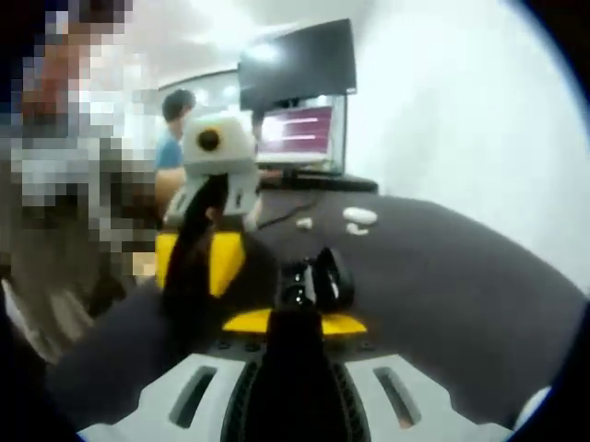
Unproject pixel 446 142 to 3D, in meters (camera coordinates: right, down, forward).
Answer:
(0.597, -0.318, 0.552)

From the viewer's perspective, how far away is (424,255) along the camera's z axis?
21.3 cm

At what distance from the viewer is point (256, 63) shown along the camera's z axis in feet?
2.468

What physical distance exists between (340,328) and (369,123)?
1682mm

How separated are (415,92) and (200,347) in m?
1.157

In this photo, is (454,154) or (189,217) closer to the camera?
(189,217)

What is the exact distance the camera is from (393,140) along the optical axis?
1.032m

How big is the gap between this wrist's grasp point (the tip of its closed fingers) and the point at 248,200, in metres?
0.102

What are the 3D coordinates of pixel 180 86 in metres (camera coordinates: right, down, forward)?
(-2.041, -2.399, 2.329)

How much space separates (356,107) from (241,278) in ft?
6.762

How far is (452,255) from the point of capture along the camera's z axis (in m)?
0.208

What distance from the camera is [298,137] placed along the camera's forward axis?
789 mm

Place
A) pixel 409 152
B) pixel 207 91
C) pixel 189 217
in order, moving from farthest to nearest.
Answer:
pixel 207 91 → pixel 409 152 → pixel 189 217

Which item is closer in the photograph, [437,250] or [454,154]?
[437,250]

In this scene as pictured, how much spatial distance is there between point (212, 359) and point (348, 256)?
0.602 ft

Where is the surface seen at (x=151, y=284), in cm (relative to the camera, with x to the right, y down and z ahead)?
(-13.3, 5.7, 13.6)

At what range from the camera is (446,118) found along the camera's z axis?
0.514m

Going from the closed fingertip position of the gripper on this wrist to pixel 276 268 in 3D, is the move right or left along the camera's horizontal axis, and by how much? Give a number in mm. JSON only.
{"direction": "left", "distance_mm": 31}

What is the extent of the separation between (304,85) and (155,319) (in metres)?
0.850

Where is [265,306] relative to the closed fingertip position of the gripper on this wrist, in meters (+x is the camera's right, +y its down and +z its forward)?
(-0.033, 0.006, 0.004)

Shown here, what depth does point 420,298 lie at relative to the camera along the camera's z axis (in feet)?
0.436

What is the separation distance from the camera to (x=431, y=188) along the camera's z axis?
69.6 cm

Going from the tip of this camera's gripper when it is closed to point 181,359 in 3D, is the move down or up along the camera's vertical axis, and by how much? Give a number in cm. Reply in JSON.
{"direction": "down", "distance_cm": 2.2}

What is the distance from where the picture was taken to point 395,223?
35.1 centimetres

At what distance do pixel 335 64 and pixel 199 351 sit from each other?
0.833m

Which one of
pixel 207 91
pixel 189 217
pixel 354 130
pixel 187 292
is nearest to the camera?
pixel 187 292

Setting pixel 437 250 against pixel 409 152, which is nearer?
pixel 437 250
